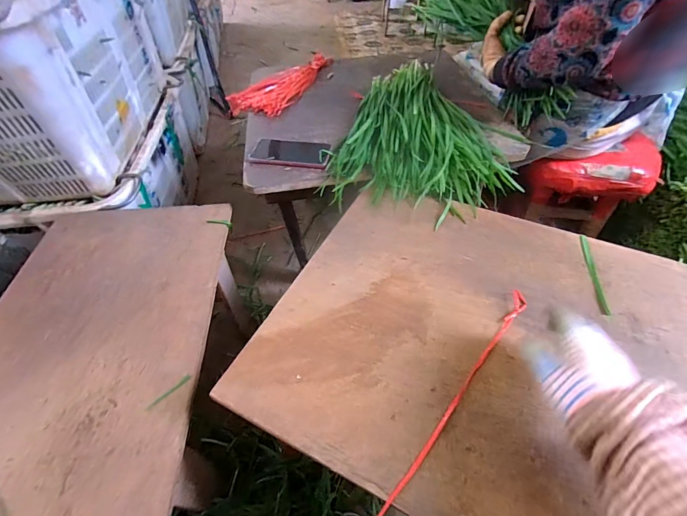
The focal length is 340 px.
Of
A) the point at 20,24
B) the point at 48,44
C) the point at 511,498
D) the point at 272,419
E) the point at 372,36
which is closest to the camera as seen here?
the point at 511,498

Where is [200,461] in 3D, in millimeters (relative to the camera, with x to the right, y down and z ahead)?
(-248, 351, 597)

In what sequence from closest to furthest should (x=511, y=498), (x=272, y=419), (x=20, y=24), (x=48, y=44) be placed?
(x=511, y=498) → (x=272, y=419) → (x=20, y=24) → (x=48, y=44)

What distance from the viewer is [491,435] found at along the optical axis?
14.82 inches

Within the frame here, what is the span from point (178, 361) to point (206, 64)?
67.26 inches

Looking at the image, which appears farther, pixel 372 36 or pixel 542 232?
pixel 372 36

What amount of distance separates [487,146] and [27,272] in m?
0.885

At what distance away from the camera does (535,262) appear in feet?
1.739

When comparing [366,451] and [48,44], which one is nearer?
[366,451]

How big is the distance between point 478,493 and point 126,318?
0.537 metres

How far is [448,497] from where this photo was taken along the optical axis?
34.1 centimetres

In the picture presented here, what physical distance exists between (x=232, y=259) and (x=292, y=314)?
2.075ft

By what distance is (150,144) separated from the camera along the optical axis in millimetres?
916

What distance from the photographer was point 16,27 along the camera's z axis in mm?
558

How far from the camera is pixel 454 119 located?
0.724 metres

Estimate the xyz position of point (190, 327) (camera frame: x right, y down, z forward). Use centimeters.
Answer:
(-23.5, 10.5, 52.8)

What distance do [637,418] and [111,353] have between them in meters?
0.618

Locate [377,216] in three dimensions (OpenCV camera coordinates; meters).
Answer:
(0.062, -0.075, 0.617)

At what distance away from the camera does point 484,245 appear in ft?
1.838

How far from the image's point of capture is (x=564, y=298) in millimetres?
486

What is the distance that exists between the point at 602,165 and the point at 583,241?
1.344ft

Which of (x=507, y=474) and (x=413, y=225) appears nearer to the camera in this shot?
(x=507, y=474)

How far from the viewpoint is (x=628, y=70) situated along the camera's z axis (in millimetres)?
1754
